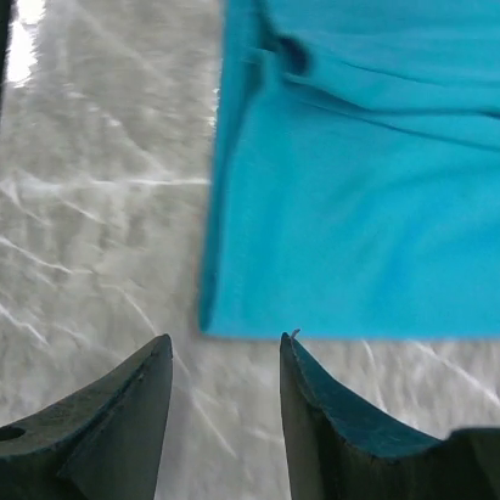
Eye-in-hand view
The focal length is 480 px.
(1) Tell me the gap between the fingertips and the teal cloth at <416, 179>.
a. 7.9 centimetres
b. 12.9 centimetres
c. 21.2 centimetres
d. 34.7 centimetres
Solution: b
